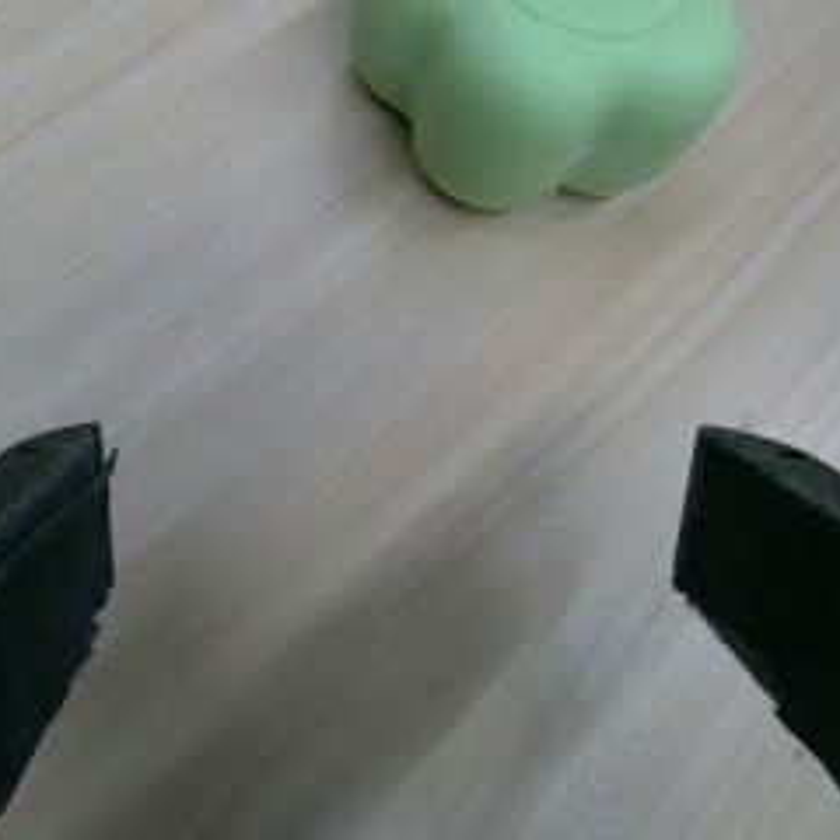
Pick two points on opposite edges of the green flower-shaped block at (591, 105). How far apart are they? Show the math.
True size ≈ 5.5 cm
Edges: (390, 105), (722, 105)
Apparent size = 722 − 390 = 332 px
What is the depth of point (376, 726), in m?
0.118
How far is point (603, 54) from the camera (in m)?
0.113
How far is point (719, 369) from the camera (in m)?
0.141
